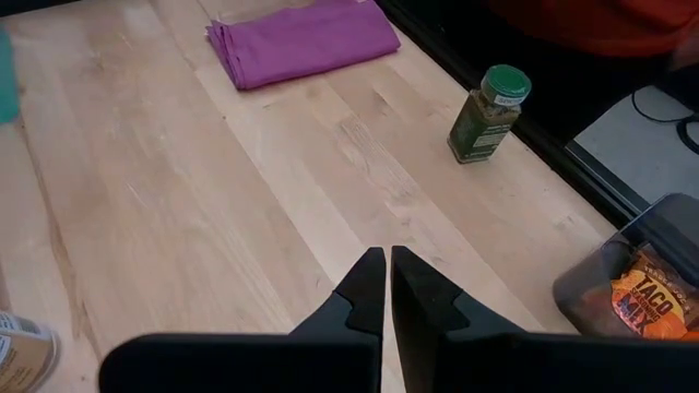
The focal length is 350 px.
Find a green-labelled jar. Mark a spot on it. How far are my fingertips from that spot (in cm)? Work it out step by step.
Where the fingertips would meet: at (386, 258), depth ≈ 10.9 cm
Green-labelled jar: at (492, 110), depth ≈ 34.8 cm
Forward = object depth - fingertip depth = 34.8 - 10.9 = 23.9 cm
Right of the fingertips ≈ 12.8 cm
Down from the fingertips ≈ -10.5 cm
Distance = √(forward² + right² + down²) = √(23.9² + 12.8² + (-10.5)²) = 29.1 cm
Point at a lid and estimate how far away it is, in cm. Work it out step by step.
Pixel: (506, 85)
Edges: (485, 75), (526, 96)
Apparent size = √((526 - 485)² + (96 - 75)²) = 46 px
True size ≈ 4.3 cm
Depth = focal length · true size / apparent size = 350 · 4.3 / 46 = 32.7 cm
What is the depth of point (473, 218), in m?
0.379
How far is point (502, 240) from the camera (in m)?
0.369
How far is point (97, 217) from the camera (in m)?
0.338
